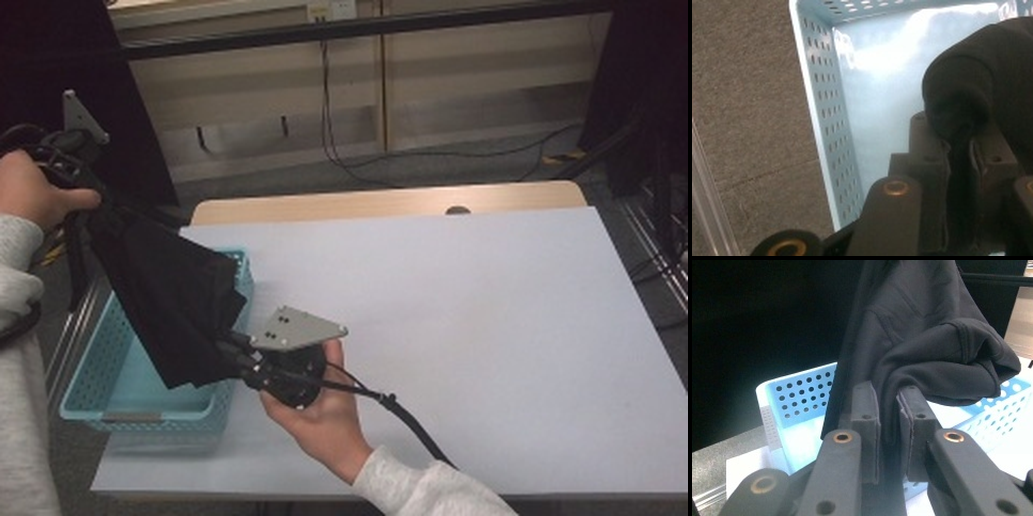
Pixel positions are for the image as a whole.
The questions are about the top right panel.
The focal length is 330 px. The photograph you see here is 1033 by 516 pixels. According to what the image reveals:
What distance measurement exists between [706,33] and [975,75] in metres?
1.093

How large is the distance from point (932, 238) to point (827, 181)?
19.8 cm

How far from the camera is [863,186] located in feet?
1.154

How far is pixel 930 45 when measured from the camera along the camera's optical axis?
0.321m

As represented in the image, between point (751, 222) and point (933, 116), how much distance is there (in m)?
1.094

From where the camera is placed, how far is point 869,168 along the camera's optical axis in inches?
13.71

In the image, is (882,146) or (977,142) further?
(882,146)

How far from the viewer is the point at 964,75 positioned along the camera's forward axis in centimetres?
9.5

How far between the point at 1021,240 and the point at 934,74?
0.057 meters

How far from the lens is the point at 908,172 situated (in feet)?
0.268

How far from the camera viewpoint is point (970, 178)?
0.081 m

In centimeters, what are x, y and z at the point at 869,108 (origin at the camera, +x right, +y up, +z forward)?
(0.8, 2.0, 33.9)

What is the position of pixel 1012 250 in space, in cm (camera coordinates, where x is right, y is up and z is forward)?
(3.3, -2.7, 6.8)

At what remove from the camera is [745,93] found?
3.415 feet

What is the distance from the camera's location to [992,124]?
3.86 inches

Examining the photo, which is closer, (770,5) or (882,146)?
(882,146)

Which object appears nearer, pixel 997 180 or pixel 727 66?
pixel 997 180
